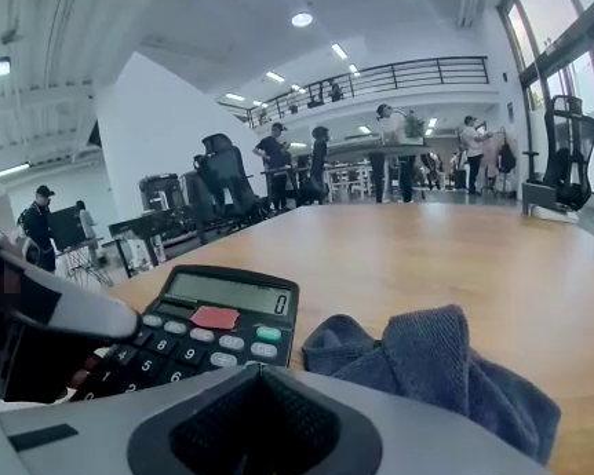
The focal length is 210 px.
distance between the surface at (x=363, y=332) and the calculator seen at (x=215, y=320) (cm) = 10.8
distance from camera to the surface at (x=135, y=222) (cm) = 113.4
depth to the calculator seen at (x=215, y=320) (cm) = 12.9
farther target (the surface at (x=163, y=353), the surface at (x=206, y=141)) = surface at (x=206, y=141)
